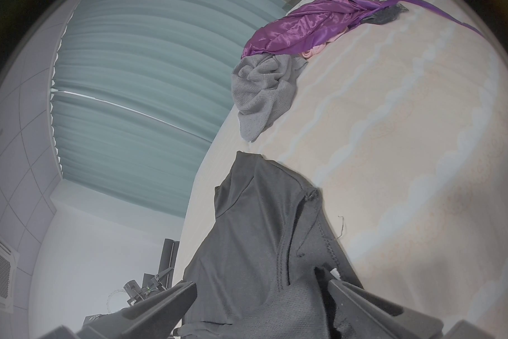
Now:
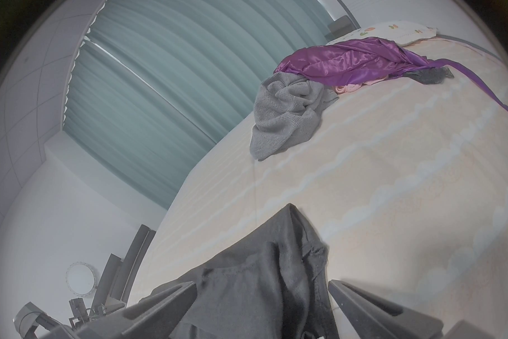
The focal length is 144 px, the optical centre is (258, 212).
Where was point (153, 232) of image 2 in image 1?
[177, 242]
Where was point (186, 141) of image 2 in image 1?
[183, 149]
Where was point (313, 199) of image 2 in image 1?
[302, 156]
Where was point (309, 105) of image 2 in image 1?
[281, 78]
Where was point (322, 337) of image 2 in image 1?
[334, 269]
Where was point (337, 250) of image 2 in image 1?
[330, 189]
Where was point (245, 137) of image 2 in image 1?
[236, 126]
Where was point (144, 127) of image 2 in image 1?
[140, 148]
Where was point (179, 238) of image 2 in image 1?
[201, 235]
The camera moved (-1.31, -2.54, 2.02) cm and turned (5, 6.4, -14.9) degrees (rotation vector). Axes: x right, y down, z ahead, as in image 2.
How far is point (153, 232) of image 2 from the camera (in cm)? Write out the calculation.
Match in image 1: (177, 242)
Lens distortion: too large to triangulate
Estimated depth ~ 199.9 cm
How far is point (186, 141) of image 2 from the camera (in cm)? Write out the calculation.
Match in image 1: (183, 149)
Lens distortion: too large to triangulate
Estimated depth ~ 147.6 cm
